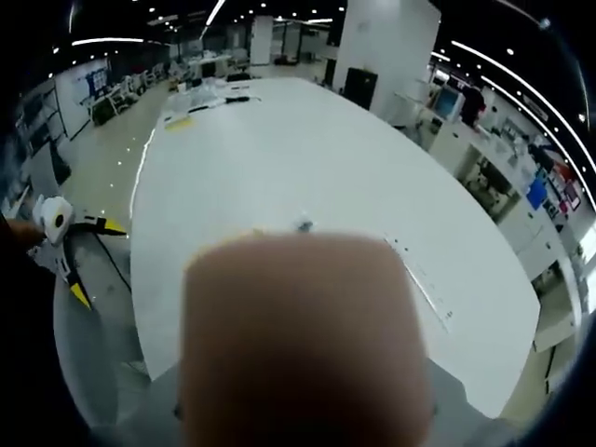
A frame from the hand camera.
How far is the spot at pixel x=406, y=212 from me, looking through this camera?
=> 50.0 cm
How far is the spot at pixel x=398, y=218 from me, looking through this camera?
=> 48.3 cm
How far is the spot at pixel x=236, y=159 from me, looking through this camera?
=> 55.6 cm
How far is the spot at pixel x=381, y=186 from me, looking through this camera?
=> 55.7 cm
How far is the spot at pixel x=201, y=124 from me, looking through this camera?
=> 70.3 cm
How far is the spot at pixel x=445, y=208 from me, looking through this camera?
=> 54.4 cm
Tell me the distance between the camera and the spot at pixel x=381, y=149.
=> 71.4 cm
